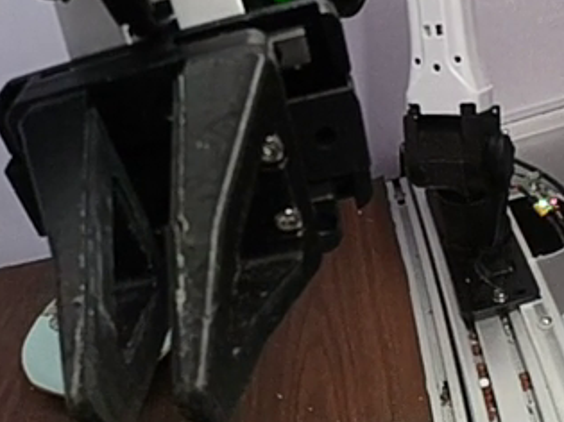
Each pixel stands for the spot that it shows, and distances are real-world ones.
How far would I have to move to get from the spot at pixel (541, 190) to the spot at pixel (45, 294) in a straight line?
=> 58.9 cm
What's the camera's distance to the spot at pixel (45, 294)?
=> 71.3 cm
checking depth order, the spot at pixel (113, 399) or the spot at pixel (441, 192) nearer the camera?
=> the spot at pixel (113, 399)
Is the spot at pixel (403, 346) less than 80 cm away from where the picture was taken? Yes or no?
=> yes
